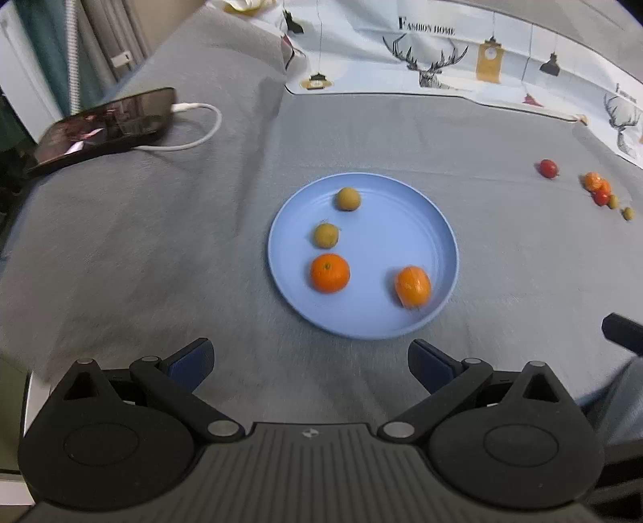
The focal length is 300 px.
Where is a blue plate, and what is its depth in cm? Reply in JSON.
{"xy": [418, 225], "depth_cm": 32.6}
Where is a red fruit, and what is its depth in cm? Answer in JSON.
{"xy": [548, 169], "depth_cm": 36.5}
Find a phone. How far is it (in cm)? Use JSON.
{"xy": [104, 124], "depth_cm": 19.9}
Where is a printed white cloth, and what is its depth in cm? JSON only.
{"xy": [462, 52], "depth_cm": 46.2}
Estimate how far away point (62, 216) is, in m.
0.164
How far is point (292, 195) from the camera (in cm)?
32.8
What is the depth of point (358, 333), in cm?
26.4
